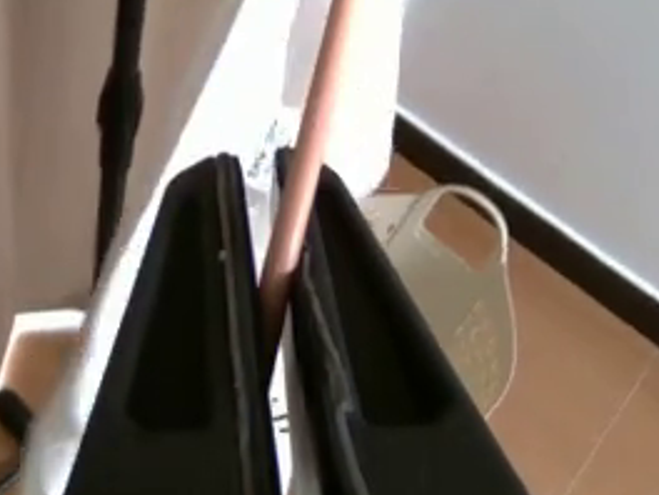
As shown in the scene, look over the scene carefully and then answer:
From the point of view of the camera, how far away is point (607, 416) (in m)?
1.537

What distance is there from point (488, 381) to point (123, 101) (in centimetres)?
76.0

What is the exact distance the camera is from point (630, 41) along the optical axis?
1346 millimetres

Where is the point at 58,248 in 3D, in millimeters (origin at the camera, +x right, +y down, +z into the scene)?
(-403, 2, 1160)

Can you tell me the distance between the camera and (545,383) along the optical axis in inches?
61.02

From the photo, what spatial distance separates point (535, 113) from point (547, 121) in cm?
2.5

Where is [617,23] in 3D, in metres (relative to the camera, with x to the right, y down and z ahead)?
(0.443, -0.352, 1.339)

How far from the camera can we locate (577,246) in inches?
64.45

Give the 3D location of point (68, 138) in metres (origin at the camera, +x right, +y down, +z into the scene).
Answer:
(-0.331, -0.139, 0.989)

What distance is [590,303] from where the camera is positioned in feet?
5.565

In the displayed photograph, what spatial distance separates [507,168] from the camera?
1.630 meters

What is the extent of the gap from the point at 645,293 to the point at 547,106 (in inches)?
15.77

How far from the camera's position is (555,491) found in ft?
4.650

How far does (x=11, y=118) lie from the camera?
0.883m

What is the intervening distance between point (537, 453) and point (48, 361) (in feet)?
2.751

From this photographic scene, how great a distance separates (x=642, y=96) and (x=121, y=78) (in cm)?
105.6

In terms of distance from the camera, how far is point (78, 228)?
3.815ft
